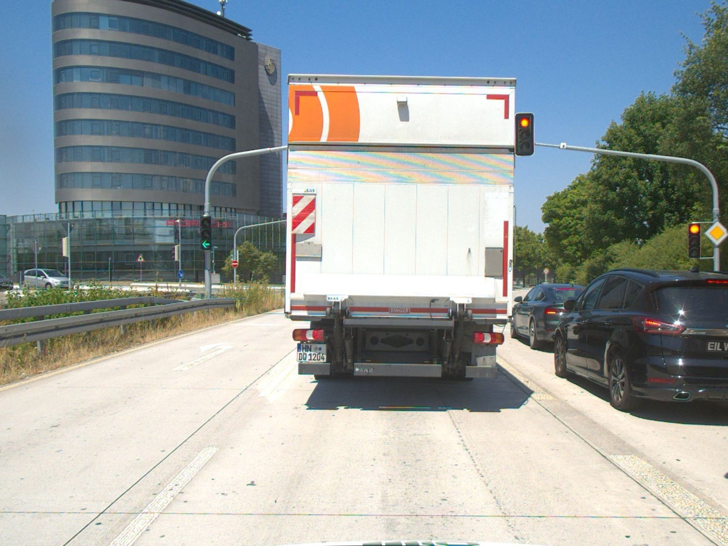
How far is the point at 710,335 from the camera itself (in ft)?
25.5

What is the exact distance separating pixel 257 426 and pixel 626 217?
45.7m

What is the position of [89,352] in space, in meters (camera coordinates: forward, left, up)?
(13.61, 5.03, -1.39)

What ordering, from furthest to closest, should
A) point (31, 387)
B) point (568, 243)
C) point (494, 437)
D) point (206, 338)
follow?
point (568, 243), point (206, 338), point (31, 387), point (494, 437)

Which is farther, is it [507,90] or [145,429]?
[507,90]

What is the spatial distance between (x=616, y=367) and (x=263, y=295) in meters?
21.5

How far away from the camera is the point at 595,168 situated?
5138cm

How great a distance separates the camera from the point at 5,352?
39.8 ft

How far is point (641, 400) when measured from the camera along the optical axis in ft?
27.8

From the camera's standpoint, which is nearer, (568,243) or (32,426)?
(32,426)

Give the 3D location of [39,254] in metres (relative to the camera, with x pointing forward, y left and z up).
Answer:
(38.35, 16.74, 0.94)

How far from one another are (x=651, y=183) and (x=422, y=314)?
4373 centimetres

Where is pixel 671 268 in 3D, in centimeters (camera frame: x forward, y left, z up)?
(941, -399, 5)

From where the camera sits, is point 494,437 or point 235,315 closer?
point 494,437

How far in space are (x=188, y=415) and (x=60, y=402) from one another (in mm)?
1894

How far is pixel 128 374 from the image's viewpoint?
11.3 metres

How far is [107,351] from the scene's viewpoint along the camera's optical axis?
1419 cm

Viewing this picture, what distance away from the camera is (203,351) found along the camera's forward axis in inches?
569

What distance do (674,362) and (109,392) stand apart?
685 cm

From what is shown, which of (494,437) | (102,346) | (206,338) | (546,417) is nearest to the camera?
(494,437)

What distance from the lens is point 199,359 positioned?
518 inches

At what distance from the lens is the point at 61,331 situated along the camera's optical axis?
12961 mm

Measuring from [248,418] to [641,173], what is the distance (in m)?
45.9
